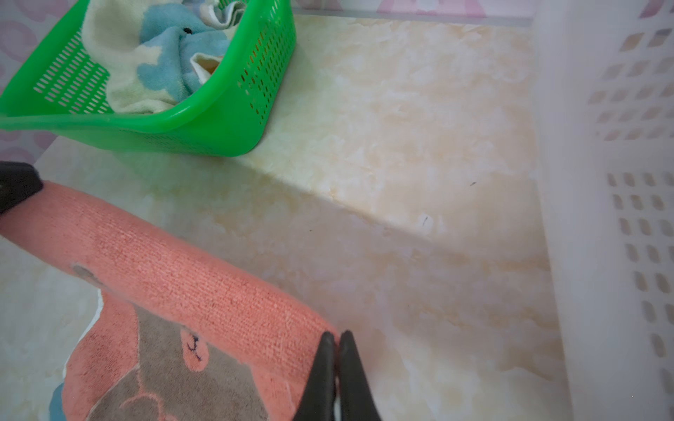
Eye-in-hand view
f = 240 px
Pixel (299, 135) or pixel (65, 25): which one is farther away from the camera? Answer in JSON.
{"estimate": "pixel (65, 25)"}
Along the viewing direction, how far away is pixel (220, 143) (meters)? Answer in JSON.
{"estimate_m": 0.241}
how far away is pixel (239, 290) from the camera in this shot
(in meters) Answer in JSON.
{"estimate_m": 0.127}
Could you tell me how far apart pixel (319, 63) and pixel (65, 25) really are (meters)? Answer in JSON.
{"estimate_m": 0.381}
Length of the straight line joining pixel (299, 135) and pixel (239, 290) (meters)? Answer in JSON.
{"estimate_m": 0.182}
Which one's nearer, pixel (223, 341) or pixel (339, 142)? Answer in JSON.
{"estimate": "pixel (223, 341)"}
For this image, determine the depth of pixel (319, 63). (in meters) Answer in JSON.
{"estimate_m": 0.298}
